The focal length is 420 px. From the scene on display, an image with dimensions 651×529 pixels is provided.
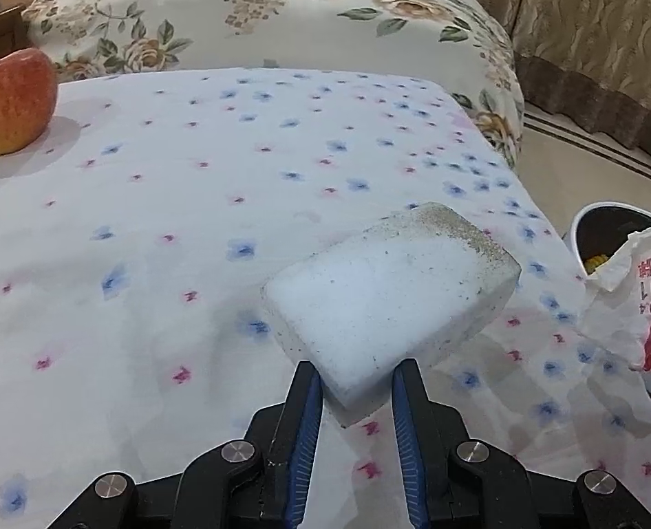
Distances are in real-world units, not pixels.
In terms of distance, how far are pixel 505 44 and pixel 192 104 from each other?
3.506 ft

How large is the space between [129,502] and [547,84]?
7.026 feet

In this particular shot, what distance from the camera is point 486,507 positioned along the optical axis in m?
0.060

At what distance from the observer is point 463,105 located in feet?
2.574

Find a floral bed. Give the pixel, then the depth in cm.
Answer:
(305, 14), 80.7 cm

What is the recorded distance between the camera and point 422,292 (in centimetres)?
12.8

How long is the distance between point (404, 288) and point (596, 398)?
4.94 inches

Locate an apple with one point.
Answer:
(7,100)

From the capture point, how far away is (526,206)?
10.68 inches

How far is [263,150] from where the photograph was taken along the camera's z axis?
0.943ft

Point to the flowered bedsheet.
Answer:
(133,241)

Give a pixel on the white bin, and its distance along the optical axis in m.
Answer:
[594, 220], 0.327 m

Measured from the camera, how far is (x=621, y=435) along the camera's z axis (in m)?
0.152

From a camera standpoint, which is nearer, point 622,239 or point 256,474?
point 256,474

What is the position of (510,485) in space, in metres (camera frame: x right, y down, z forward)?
(0.033, 0.040, 0.064)

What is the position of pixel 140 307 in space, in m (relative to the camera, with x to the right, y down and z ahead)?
(-0.086, 0.020, 0.184)

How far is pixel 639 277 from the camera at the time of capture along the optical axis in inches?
5.35

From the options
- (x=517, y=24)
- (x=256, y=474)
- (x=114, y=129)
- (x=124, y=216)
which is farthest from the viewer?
(x=517, y=24)

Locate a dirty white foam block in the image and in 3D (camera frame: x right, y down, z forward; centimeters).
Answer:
(394,299), at (2.1, 1.1, 12.7)

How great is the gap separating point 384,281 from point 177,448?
9.7 centimetres

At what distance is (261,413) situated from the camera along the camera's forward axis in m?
0.098

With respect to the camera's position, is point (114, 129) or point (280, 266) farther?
point (114, 129)
